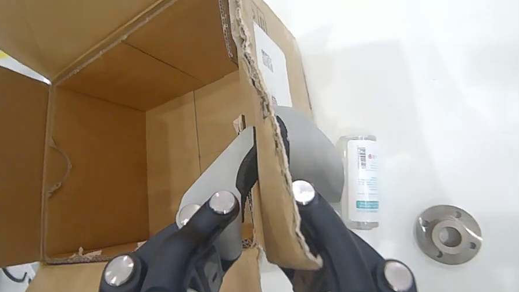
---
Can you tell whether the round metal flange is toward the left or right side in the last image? Right
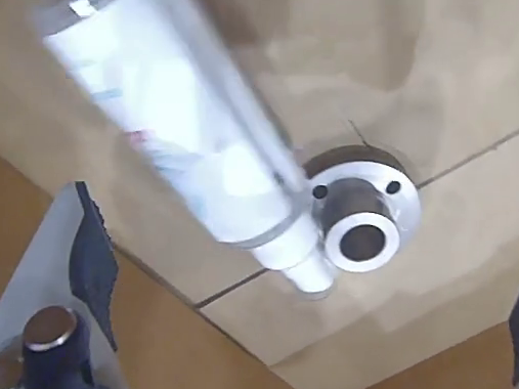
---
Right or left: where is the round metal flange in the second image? Right
